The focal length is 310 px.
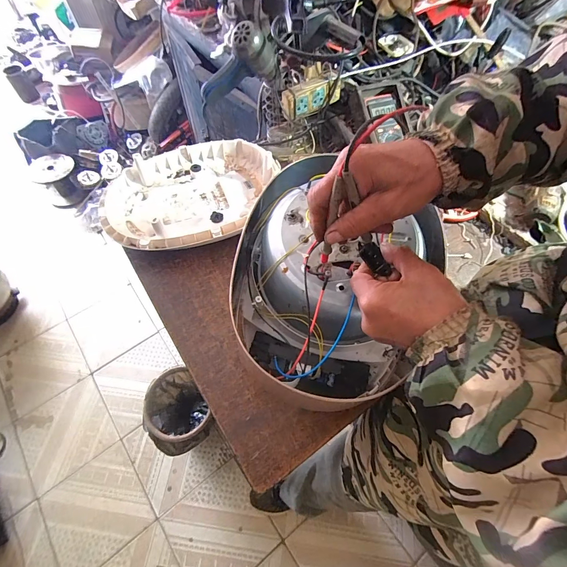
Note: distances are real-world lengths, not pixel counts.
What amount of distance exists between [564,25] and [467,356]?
95.5 centimetres

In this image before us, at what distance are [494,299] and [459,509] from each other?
21.2 cm

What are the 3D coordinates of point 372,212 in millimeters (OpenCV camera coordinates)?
(75, -60, 264)

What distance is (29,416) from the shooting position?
1.15 metres

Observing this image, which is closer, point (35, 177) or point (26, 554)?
point (26, 554)

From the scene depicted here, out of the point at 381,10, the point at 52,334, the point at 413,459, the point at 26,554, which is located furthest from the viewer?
the point at 52,334

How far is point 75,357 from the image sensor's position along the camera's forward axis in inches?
49.89

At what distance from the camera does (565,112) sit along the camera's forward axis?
24.8cm

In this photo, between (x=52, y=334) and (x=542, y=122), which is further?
(x=52, y=334)

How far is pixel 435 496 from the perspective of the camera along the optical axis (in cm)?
43.3

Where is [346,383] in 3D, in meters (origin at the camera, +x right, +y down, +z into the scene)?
(0.086, 0.134, 0.419)

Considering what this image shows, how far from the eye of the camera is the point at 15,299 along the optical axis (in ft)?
4.69

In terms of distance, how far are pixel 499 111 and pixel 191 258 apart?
48.3cm

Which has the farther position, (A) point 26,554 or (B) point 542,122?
(A) point 26,554

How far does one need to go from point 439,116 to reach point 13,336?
1.69 meters

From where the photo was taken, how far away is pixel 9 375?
121.9 centimetres

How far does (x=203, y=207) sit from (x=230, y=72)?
0.820 ft

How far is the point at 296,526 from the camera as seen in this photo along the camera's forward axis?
98.4cm

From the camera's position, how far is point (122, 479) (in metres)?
1.05

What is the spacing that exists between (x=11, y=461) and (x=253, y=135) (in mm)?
1405

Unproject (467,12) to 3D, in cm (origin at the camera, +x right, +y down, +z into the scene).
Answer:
(44.0, -64.7, 74.1)

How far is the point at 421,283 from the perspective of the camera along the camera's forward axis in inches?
10.99

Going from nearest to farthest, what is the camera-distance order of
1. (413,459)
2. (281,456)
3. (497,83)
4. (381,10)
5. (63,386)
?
(497,83) < (281,456) < (413,459) < (381,10) < (63,386)
